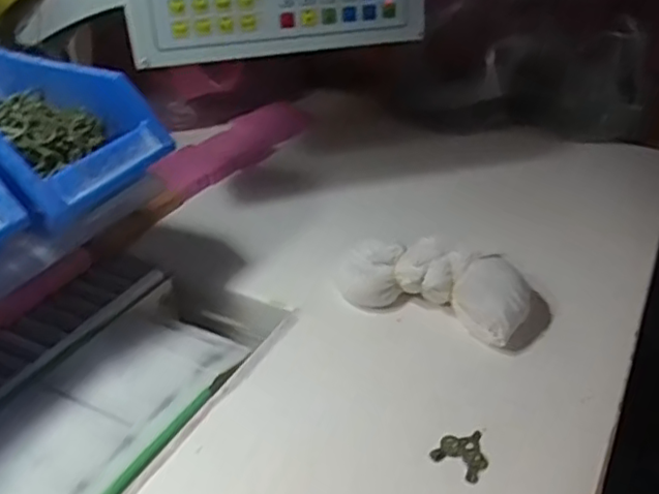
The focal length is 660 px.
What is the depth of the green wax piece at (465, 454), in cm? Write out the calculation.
Edge pixels: (441, 439), (487, 467)
Physical span ≈ 3.5 cm
Span in pixels = √((487 − 441)² + (467 − 439)²) = 54 px
Depth = focal length × physical span ÷ span in pixels = 660 × 3.5 ÷ 54 = 42.8 cm
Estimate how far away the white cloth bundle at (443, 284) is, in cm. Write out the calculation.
Edge pixels: (343, 259), (530, 313)
Physical span ≈ 15.8 cm
Span in pixels = √((530 − 343)² + (313 − 259)²) = 195 px
Depth = focal length × physical span ÷ span in pixels = 660 × 15.8 ÷ 195 = 53.5 cm
